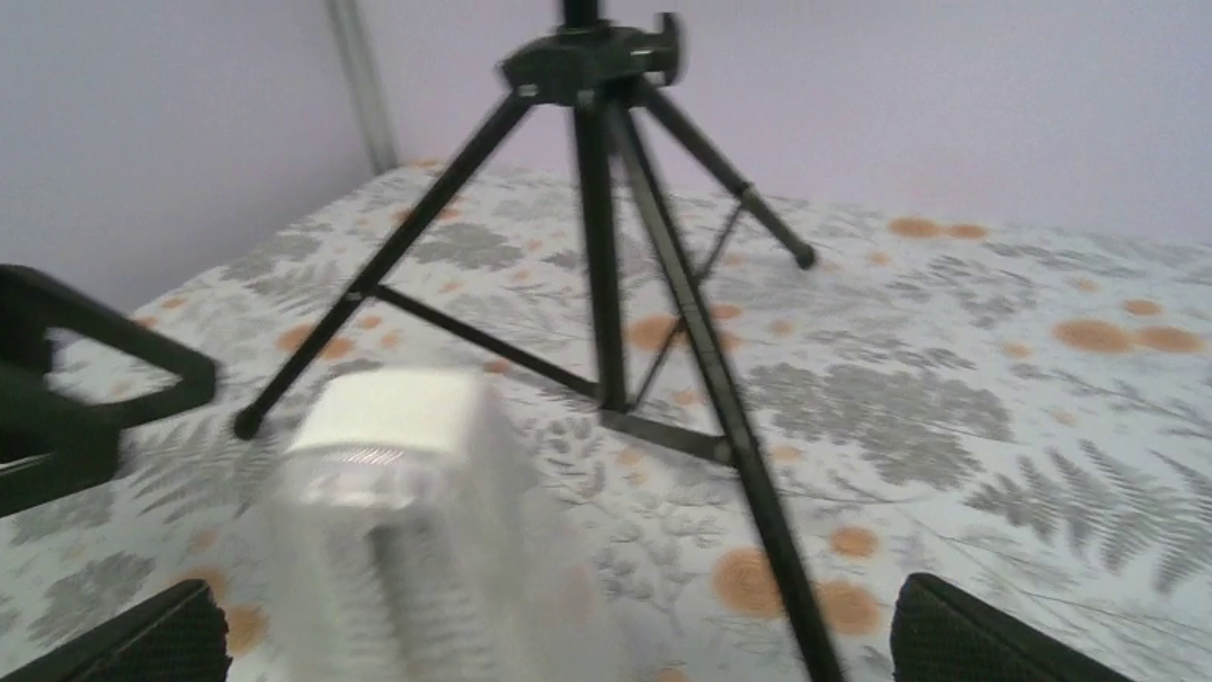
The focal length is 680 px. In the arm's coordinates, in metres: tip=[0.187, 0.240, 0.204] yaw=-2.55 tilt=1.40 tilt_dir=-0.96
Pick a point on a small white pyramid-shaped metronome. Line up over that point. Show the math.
Small white pyramid-shaped metronome: pixel (442, 626)
Going straight down, the gripper lands: below the picture
Error right in the picture ≈ -0.030 m
Error up in the picture ≈ 0.027 m
Picture right, in the arm's axes = (cos(yaw), sin(yaw)) = (cos(-2.55), sin(-2.55)) = (-0.830, -0.558)
Picture up, in the arm's axes = (-sin(yaw), cos(yaw)) = (0.558, -0.830)
Move = error right × picture right + error up × picture up = -0.030 × (-0.830, -0.558) + 0.027 × (0.558, -0.830) = (0.040, -0.006) m
Target = tip + move = (0.187, 0.240) + (0.040, -0.006) = (0.227, 0.234) m
Length of the move = √(0.040² + (-0.006)²) = 0.040 m
Lined up to begin with (within 0.02 m)? 0.040 ≥ 0.02, so no
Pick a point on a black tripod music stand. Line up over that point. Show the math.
Black tripod music stand: pixel (582, 69)
Going straight down, the gripper lands: below the picture
Error right in the picture ≈ 0.009 m
Error up in the picture ≈ 0.224 m
Picture right, in the arm's axes = (cos(yaw), sin(yaw)) = (cos(-2.55), sin(-2.55)) = (-0.830, -0.558)
Picture up, in the arm's axes = (-sin(yaw), cos(yaw)) = (0.558, -0.830)
Move = error right × picture right + error up × picture up = 0.009 × (-0.830, -0.558) + 0.224 × (0.558, -0.830) = (0.118, -0.191) m
Target = tip + move = (0.187, 0.240) + (0.118, -0.191) = (0.305, 0.049) m
Length of the move = √(0.118² + (-0.191)²) = 0.225 m
Lined up to begin with (within 0.02 m)? 0.225 ≥ 0.02, so no
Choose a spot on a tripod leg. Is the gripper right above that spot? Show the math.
Tripod leg: pixel (511, 108)
Going straight down, the gripper lands: below the picture
Error right in the picture ≈ -0.022 m
Error up in the picture ≈ 0.247 m
Picture right, in the arm's axes = (cos(yaw), sin(yaw)) = (cos(-2.55), sin(-2.55)) = (-0.830, -0.558)
Picture up, in the arm's axes = (-sin(yaw), cos(yaw)) = (0.558, -0.830)
Move = error right × picture right + error up × picture up = -0.022 × (-0.830, -0.558) + 0.247 × (0.558, -0.830) = (0.156, -0.193) m
Target = tip + move = (0.187, 0.240) + (0.156, -0.193) = (0.343, 0.047) m
Length of the move = √(0.156² + (-0.193)²) = 0.248 m
Lined up (within 0.02 m)? 0.248 ≥ 0.02, so no
